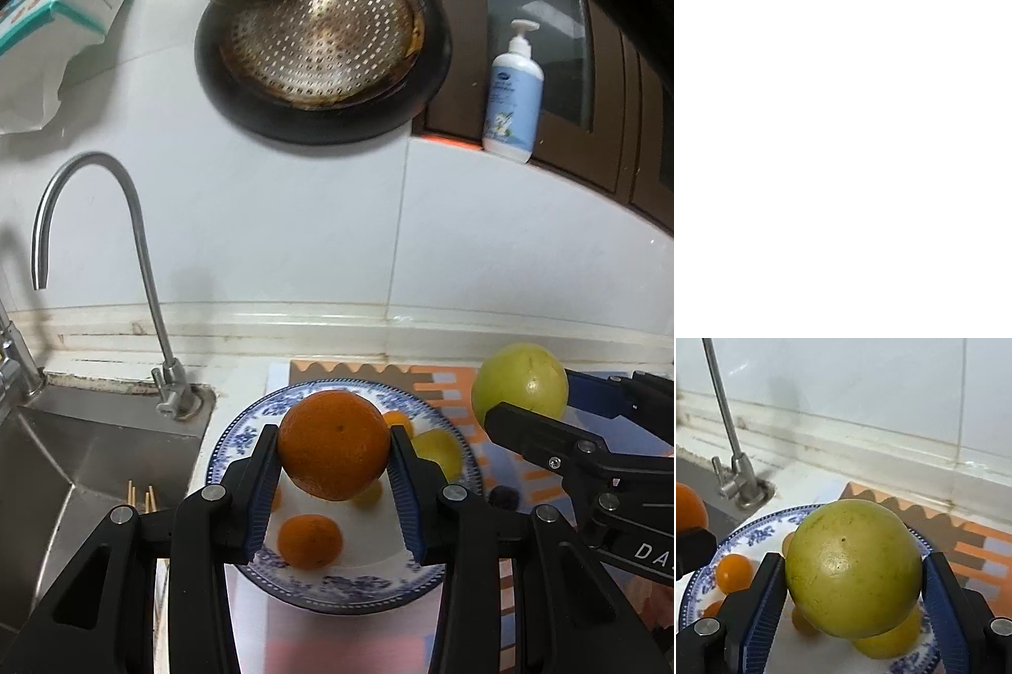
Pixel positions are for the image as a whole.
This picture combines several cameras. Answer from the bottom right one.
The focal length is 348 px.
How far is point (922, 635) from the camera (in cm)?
21.9
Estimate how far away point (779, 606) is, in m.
0.103
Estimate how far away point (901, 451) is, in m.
0.358
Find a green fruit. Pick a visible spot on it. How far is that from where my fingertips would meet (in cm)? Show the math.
Where the fingertips would meet: at (857, 562), depth ≈ 12.9 cm
Green fruit: at (853, 568), depth ≈ 9.8 cm
Forward = object depth - fingertip depth = 9.8 - 12.9 = -3.1 cm
Right of the fingertips ≈ -0.1 cm
Down from the fingertips ≈ -0.7 cm
Total distance = √(forward² + right² + down²) = √((-3.1)² + (-0.1)² + (-0.7)²) = 3.2 cm
